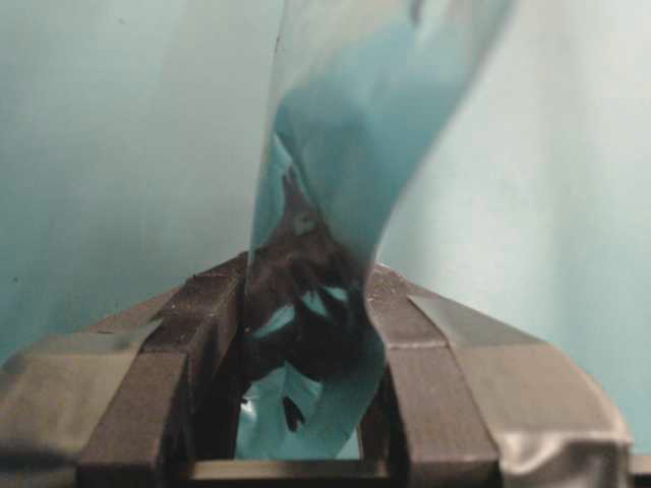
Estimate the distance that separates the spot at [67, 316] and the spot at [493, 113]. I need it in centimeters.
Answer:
I get 13.6 centimeters.
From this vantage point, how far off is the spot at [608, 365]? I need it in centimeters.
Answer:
Maybe 17.1 centimeters.
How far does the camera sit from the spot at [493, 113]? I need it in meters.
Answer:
The spot at [493, 113] sits about 0.200 meters away.
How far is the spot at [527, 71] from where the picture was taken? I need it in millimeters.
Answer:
Its depth is about 211 millimeters.
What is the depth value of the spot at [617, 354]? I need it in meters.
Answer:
Somewhere near 0.173 meters.
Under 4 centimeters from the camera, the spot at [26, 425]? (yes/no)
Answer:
no
